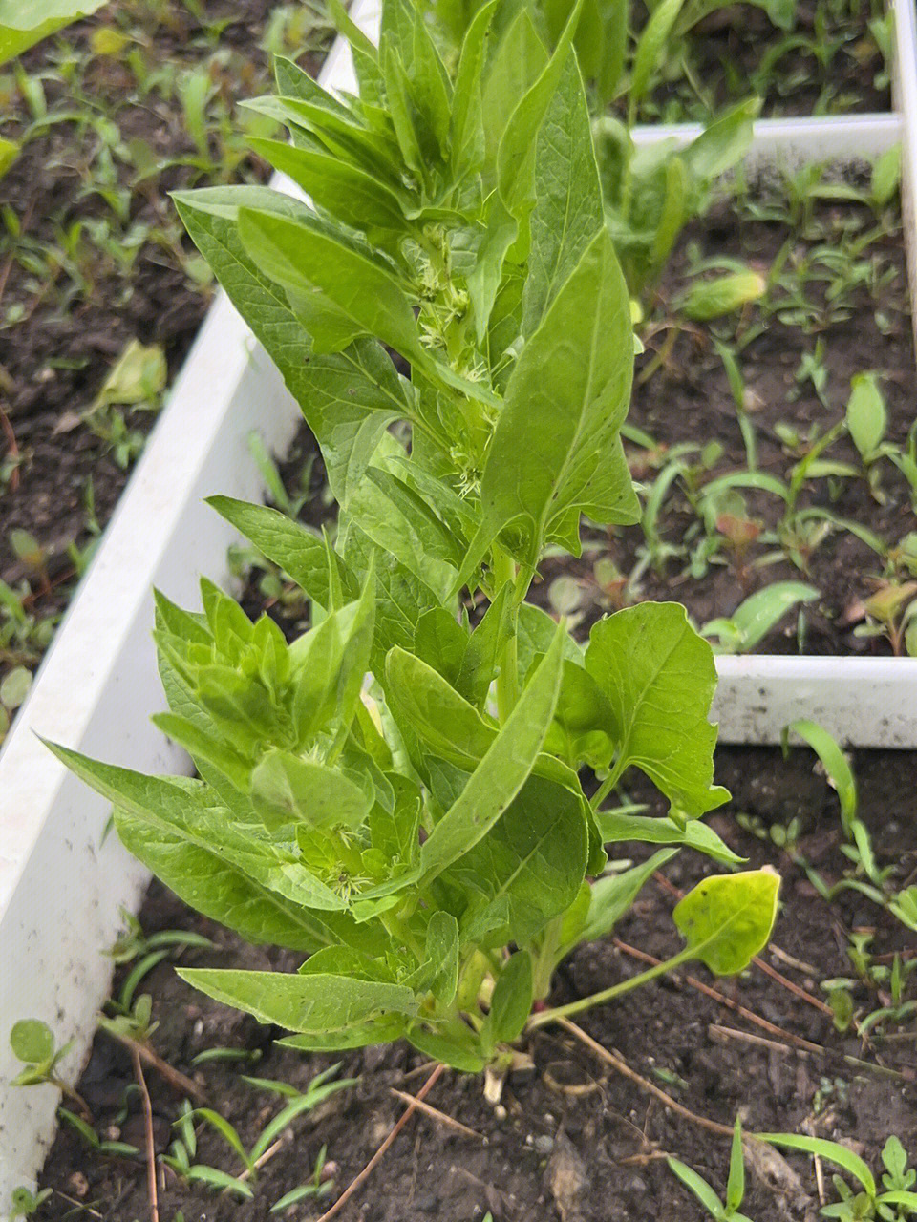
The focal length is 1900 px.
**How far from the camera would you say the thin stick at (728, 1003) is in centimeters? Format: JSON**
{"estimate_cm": 70.6}

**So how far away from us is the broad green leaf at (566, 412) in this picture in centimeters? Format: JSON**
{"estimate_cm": 47.0}

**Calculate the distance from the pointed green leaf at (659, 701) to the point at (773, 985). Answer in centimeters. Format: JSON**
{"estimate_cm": 19.4}

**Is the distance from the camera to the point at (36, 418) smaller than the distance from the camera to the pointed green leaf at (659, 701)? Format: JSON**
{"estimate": false}

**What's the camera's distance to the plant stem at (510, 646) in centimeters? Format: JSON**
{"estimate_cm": 56.3}

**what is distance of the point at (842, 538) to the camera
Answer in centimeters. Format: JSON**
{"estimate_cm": 84.5}

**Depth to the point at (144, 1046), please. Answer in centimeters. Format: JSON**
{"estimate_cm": 70.5}

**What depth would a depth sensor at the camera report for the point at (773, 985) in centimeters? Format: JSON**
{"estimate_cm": 70.9}

